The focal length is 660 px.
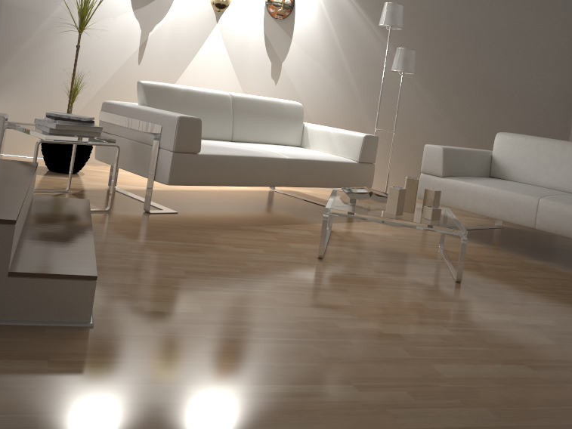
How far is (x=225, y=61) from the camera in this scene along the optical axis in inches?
217

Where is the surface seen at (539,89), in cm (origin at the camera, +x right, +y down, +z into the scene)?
(256, -124, 653)

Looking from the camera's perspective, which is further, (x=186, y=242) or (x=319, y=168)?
(x=319, y=168)

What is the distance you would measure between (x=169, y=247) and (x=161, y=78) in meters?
2.62

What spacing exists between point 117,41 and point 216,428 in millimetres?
4234

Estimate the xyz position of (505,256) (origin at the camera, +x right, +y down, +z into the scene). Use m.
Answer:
(1.33, 0.25, 4.11)

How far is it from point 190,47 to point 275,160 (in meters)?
1.77

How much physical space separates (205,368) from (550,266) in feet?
9.01

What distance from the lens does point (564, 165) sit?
179 inches

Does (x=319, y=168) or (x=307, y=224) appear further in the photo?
(x=319, y=168)

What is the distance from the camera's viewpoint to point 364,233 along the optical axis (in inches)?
164

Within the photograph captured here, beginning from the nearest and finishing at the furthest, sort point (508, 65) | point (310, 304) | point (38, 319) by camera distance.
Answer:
point (38, 319) < point (310, 304) < point (508, 65)

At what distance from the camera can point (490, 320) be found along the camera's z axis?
9.04 feet

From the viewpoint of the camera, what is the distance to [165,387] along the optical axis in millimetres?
1785

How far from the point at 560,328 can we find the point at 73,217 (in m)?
2.02

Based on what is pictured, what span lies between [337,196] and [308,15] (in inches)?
98.3

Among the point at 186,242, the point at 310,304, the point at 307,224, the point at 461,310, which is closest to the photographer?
the point at 310,304

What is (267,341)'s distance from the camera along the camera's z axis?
219cm

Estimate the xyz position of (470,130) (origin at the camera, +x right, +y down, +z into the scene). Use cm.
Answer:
(179, -81, 638)

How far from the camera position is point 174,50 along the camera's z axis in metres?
5.37

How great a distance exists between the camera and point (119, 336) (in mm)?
2057

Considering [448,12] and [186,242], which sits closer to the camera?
[186,242]

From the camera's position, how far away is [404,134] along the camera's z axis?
20.3 ft
